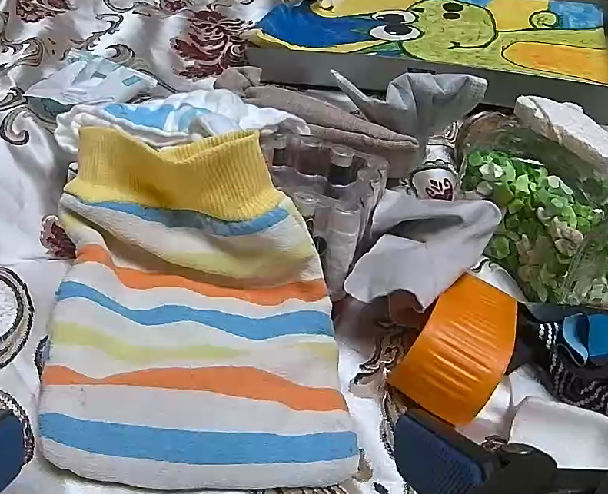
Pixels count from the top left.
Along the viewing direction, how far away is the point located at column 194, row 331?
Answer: The depth at the point located at column 194, row 331 is 233 mm.
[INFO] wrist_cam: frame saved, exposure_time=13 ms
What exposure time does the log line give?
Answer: The log gives an exposure time of 13 ms.
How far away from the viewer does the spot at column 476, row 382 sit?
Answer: The spot at column 476, row 382 lies at roughly 225 mm from the camera.
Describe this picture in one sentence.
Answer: A striped knitted item with a yellow ribbed end lies on a patterned white cloth, among grey fabric pieces, a shiny orange round object, a clear container of green bits and a colourful cartoon picture.
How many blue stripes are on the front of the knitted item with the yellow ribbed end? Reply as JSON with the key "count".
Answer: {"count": 3}
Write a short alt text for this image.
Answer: Assorted fabric items and household odds and ends spread over a patterned white cloth.
